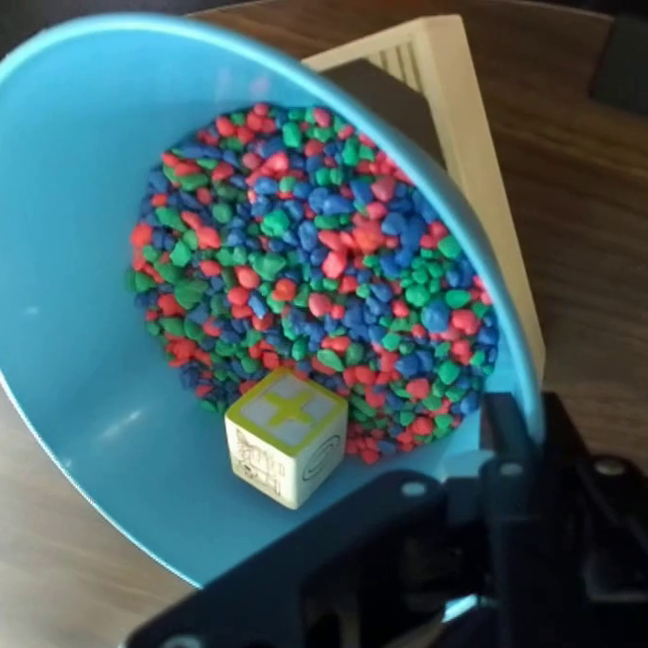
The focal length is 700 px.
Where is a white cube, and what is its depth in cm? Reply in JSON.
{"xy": [286, 441], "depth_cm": 21.2}
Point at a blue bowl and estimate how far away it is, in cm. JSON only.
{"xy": [58, 240], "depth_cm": 21.0}
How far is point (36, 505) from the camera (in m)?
0.414
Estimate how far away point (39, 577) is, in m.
0.445
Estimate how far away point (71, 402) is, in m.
0.225
